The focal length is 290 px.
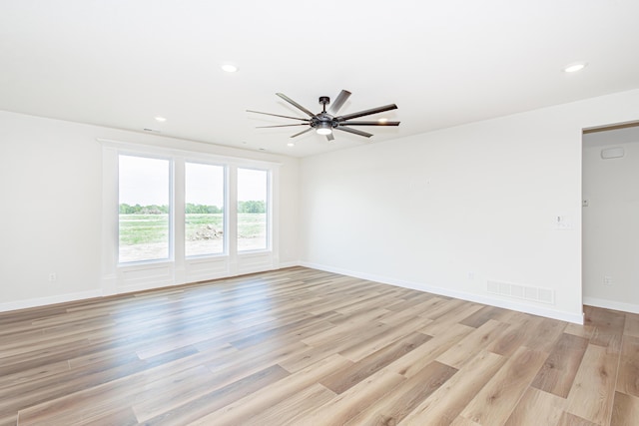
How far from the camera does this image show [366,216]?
6109 millimetres

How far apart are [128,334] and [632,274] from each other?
664cm

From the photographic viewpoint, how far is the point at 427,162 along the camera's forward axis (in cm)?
515

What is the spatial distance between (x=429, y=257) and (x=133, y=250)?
5230mm

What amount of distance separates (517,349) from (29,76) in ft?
18.8

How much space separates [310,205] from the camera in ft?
24.3

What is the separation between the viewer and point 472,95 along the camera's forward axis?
11.5ft

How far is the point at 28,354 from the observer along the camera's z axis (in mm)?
2863

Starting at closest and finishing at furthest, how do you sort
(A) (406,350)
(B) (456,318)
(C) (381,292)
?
(A) (406,350)
(B) (456,318)
(C) (381,292)

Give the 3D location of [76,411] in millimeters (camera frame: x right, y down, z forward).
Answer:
(-1679, 1372, 2035)

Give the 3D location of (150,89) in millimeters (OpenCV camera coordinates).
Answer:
(-1940, -1419, 3379)

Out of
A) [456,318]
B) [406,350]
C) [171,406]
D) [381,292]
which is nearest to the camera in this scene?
[171,406]

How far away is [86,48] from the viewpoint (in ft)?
8.29

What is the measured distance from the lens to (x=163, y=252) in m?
5.59

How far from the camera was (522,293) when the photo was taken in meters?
4.12

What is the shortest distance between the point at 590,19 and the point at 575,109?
2.04 meters

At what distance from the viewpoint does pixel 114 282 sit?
4.93m

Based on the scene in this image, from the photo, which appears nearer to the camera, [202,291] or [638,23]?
[638,23]

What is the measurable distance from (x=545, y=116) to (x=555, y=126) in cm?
19

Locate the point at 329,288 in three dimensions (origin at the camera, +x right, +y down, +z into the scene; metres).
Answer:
(0.19, 1.37, 5.33)

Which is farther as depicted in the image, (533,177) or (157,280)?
(157,280)

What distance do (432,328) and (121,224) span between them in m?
5.18

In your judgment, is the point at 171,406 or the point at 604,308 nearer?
the point at 171,406
